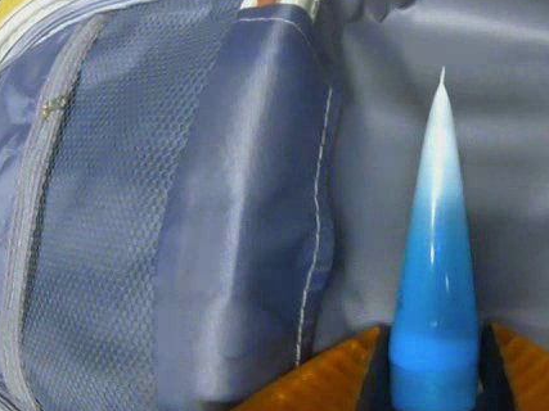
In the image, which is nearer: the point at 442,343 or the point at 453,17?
the point at 442,343

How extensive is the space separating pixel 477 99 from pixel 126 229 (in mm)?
157

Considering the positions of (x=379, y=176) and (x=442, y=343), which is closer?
(x=442, y=343)

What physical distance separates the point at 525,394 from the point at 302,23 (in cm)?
14.3

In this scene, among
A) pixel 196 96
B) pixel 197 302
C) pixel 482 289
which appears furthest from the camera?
pixel 196 96

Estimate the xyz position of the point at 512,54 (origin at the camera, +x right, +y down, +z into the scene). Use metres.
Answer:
(0.103, -0.079, 0.151)

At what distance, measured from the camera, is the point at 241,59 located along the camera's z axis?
0.400 ft

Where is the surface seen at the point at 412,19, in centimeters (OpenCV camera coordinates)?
(5.8, -9.8, 16.5)

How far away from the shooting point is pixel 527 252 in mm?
136

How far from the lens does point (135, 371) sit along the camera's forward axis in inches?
5.65

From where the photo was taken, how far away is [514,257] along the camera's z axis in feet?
0.449

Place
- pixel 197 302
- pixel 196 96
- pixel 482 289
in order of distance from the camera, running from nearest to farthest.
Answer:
pixel 197 302 → pixel 482 289 → pixel 196 96

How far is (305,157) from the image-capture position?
0.129 metres

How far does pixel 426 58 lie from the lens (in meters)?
0.162

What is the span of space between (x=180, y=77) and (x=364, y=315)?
0.130 metres

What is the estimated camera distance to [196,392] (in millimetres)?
101

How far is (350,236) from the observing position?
0.157 m

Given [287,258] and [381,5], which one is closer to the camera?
[287,258]

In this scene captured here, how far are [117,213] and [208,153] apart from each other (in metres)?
0.067

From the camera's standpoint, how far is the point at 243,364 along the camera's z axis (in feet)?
0.345

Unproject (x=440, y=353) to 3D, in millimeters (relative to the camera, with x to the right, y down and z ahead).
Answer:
(47, 55, 115)

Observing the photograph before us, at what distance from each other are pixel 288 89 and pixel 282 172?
1.13 inches

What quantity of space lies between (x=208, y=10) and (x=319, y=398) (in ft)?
0.580
